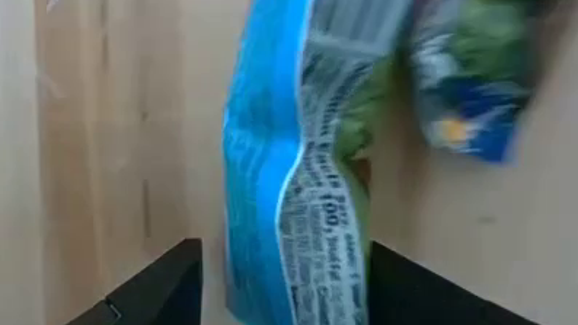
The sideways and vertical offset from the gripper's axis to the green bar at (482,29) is 4.3 centimetres right and 5.1 centimetres up.
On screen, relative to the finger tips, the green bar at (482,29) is higher.
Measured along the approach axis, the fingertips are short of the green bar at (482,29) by 1.0 centimetres.
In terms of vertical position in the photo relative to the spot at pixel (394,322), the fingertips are further up.
